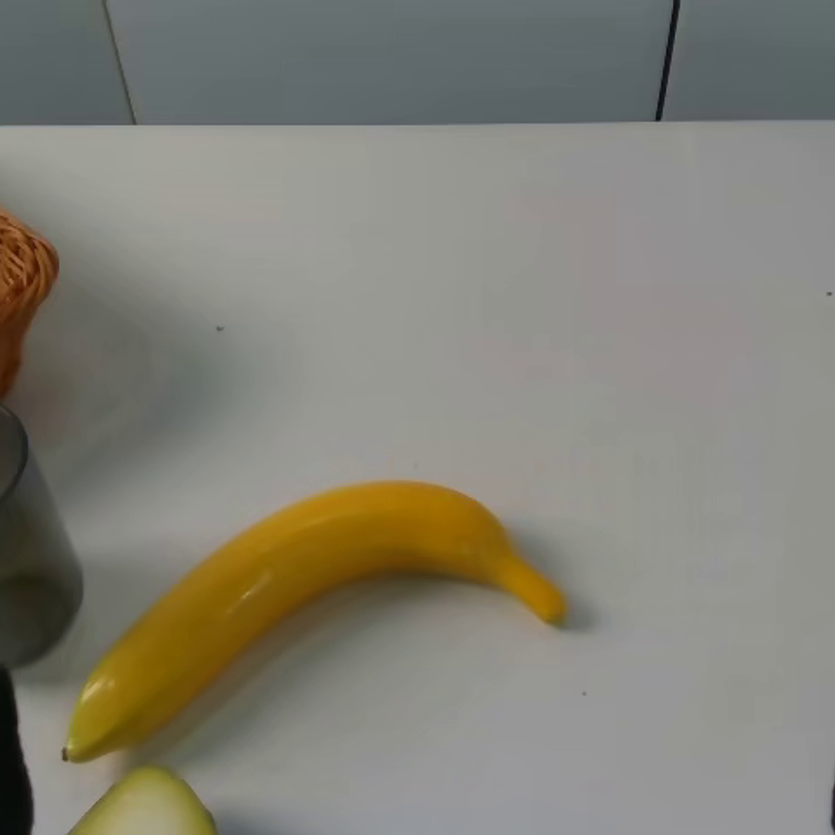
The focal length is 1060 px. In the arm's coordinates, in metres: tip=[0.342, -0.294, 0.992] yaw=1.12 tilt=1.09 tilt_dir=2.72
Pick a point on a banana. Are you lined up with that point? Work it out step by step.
Banana: pixel (298, 594)
Spot straight below the gripper: below the image
Gap right in the image ≈ -0.047 m
Gap up in the image ≈ 0.164 m
Image right, in the arm's axes = (cos(yaw), sin(yaw)) = (cos(1.12), sin(1.12)) = (0.436, 0.900)
Image up, in the arm's axes = (-sin(yaw), cos(yaw)) = (-0.900, 0.436)
Move = gap right · image right + gap up · image up = -0.047 · (0.436, 0.900) + 0.164 · (-0.900, 0.436) = (-0.168, 0.029) m
Goal = tip + move = (0.342, -0.294) + (-0.168, 0.029) = (0.174, -0.265) m
Distance to move = √((-0.168)² + 0.029²) = 0.170 m
Lined up (within 0.02 m)? 0.170 ≥ 0.02, so no
